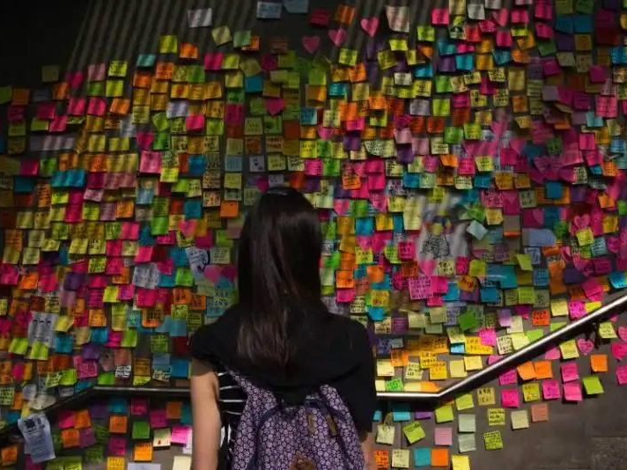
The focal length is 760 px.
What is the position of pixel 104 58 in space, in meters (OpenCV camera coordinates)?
(-1.21, -1.02, 4.38)

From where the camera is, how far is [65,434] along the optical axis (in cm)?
431

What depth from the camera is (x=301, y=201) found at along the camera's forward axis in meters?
1.97

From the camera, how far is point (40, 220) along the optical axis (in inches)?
172

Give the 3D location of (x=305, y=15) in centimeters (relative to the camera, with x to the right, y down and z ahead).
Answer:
(-5, -125, 434)

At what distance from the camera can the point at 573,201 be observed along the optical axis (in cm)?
439

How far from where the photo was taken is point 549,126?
14.4 feet

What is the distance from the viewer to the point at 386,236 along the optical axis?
4.32 m

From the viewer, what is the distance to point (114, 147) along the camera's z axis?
14.3 feet

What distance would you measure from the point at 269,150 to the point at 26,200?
1.44m

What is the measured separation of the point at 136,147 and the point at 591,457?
3110 mm

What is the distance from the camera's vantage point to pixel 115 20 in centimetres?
439

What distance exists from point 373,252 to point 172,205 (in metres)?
1.18

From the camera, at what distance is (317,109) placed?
4341 mm

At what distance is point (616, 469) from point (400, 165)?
2087 millimetres

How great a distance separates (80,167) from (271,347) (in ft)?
9.37

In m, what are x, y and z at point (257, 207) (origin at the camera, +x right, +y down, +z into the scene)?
(-0.14, -0.07, 1.95)

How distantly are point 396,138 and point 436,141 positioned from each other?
23 centimetres
